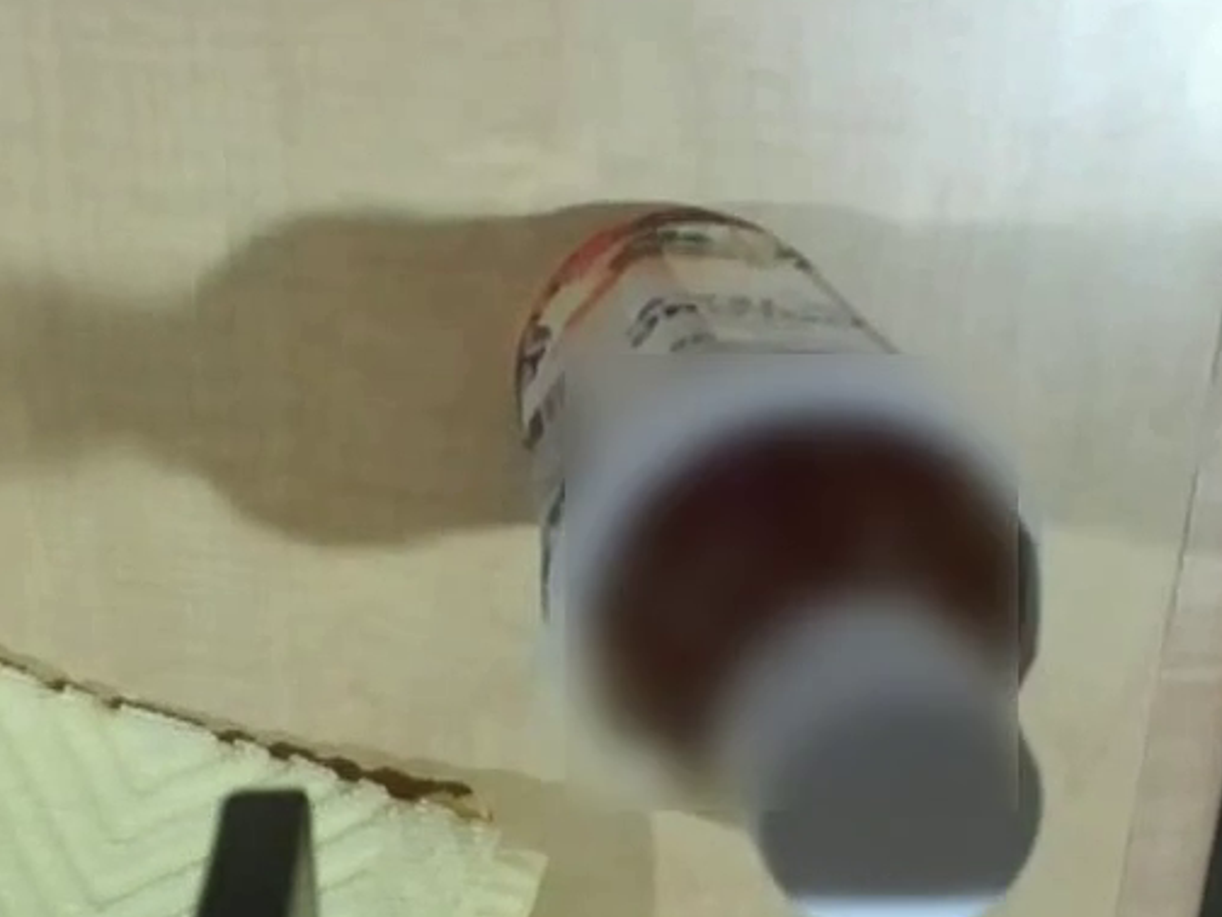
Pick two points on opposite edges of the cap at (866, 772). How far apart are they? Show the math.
True span ≈ 3.0 cm
Edge pixels: (740, 804), (1018, 736)
Span in pixels = √((1018 - 740)² + (804 - 736)²) = 286 px
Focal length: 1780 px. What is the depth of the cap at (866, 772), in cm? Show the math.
Depth = focal length × true span / span in pixels = 1780 × 3.0 / 286 = 18.7 cm
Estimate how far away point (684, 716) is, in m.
0.225
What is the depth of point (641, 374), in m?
0.251
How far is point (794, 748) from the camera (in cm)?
18.6
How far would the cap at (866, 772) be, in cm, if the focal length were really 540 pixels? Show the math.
Depth = focal length × true span / span in pixels = 540 × 3.0 / 286 = 5.7 cm
